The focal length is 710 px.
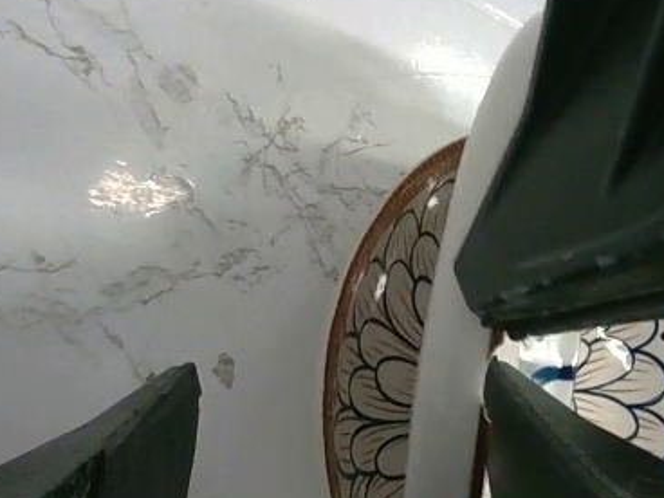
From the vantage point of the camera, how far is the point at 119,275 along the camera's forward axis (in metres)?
0.212

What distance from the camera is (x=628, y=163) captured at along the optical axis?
7.6 centimetres

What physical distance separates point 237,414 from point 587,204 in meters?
0.167

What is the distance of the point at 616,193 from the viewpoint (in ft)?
0.253

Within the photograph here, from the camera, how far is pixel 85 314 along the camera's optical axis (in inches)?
8.05

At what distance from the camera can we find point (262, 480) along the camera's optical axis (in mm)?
227

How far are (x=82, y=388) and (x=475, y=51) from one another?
0.694ft

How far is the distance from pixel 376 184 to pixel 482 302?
0.567ft

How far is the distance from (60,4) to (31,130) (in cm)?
4.0

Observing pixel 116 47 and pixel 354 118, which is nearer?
pixel 116 47

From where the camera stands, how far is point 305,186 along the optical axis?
0.827 ft

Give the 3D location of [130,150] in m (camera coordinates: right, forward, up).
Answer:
(-0.061, 0.219, 0.030)

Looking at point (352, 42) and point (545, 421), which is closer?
point (545, 421)

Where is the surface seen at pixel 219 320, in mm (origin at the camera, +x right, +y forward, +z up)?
(-36, 227, -23)

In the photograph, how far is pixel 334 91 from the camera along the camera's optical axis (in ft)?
0.867

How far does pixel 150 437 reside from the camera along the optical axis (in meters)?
0.113

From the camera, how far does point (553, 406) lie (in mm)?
113

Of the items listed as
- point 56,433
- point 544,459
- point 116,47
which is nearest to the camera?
point 544,459

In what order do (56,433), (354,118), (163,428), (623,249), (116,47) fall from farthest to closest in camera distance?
(354,118), (116,47), (56,433), (163,428), (623,249)

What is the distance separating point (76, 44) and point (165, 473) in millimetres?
144

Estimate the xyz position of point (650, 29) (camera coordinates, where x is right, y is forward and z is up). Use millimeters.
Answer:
(36, 80, 25)

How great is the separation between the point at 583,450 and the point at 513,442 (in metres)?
0.026

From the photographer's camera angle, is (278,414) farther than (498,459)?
Yes
